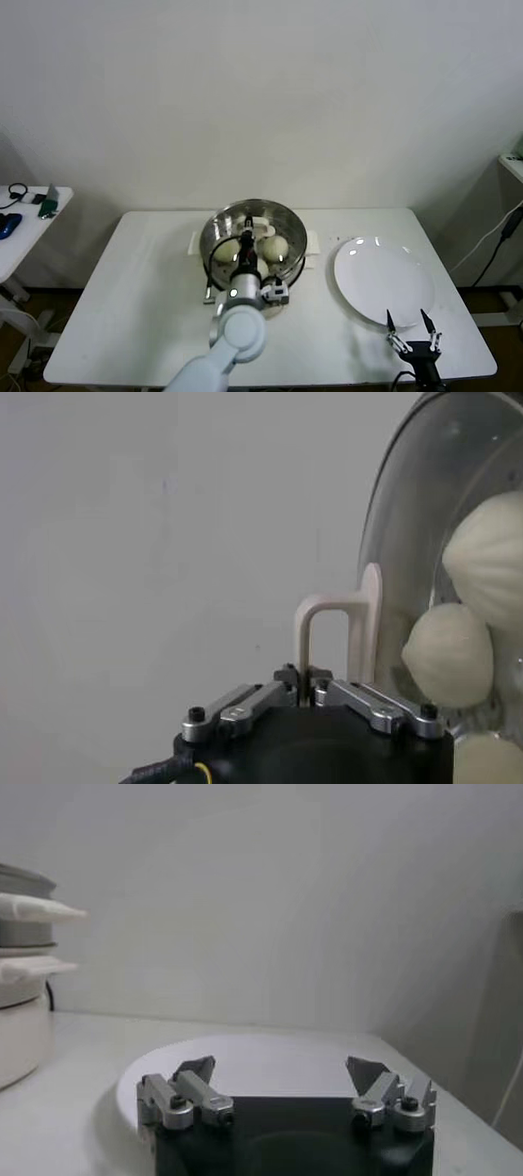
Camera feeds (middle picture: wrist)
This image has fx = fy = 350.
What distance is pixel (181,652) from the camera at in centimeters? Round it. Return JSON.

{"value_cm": 51}

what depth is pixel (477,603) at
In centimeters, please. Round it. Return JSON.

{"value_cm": 19}

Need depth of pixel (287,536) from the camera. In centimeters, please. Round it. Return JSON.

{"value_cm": 49}

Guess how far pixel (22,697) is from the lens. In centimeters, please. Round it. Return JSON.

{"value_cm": 53}

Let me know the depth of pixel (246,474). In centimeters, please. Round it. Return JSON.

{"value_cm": 49}

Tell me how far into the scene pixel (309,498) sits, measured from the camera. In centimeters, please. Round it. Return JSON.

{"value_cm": 49}

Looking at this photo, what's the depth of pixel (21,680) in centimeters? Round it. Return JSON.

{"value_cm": 53}

